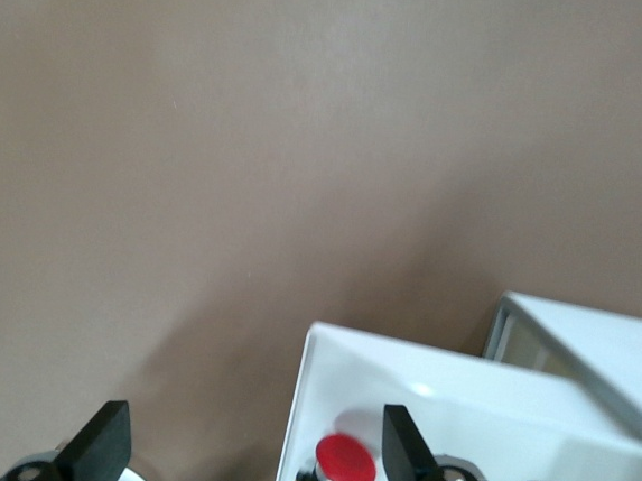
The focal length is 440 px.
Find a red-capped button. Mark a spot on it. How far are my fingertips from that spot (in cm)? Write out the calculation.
Where the fingertips would meet: at (260, 415), depth ≈ 16.4 cm
Red-capped button: at (346, 462), depth ≈ 25.5 cm
Forward = object depth − fingertip depth = 25.5 − 16.4 = 9.1 cm
Right of the fingertips ≈ 4.5 cm
Down from the fingertips ≈ 6.2 cm
Straight-line distance = √(forward² + right² + down²) = √(9.1² + 4.5² + 6.2²) = 11.9 cm
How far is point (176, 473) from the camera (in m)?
0.483
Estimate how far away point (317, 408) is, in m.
0.269
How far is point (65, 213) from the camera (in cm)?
42.5
